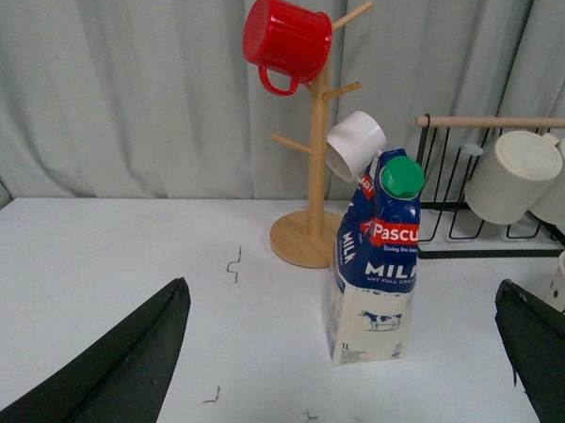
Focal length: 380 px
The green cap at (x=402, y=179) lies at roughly 0.27 m from the camera.
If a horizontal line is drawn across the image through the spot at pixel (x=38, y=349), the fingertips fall above it.
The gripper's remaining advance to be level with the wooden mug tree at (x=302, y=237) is 0.35 m.
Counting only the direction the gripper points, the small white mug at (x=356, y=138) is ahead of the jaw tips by 0.37 m.
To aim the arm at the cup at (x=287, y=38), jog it 0.02 m left and 0.03 m up.
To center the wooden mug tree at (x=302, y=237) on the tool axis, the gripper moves 0.01 m left and 0.24 m down.
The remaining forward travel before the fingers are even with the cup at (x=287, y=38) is 0.31 m.
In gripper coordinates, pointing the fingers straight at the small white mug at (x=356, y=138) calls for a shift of 0.06 m right and 0.09 m down.
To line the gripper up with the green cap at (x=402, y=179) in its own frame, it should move 0.06 m right and 0.05 m down.
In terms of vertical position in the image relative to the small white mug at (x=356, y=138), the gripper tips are further down.
